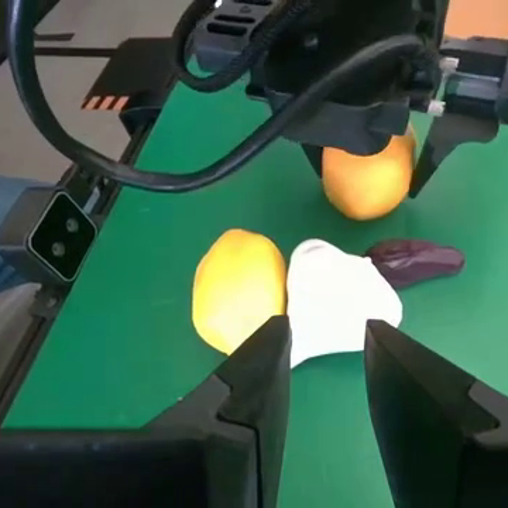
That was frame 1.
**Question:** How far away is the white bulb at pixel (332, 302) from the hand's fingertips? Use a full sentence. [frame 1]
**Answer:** The white bulb at pixel (332, 302) is located 100 mm from the end effector's fingertips.

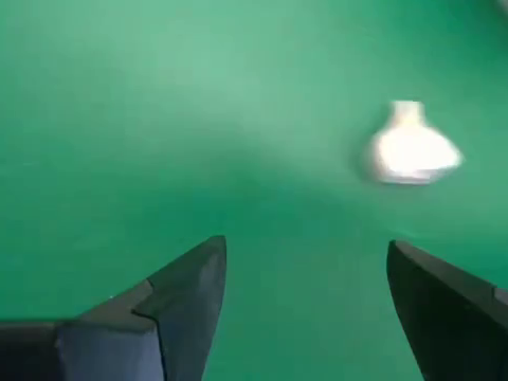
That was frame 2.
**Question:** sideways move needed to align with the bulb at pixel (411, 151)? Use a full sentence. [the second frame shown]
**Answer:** Measured left/right from the fingertips, the bulb at pixel (411, 151) sits 51 mm to the right.

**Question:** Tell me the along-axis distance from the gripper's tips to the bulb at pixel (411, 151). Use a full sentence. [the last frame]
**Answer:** The approach-axis offset between the TCP and the bulb at pixel (411, 151) is 57 mm.

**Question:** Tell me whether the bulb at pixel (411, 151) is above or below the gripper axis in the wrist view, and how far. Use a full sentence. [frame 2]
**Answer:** The end-effector-frame vertical offset from the gripper line to the bulb at pixel (411, 151) comes out to 18 mm up.

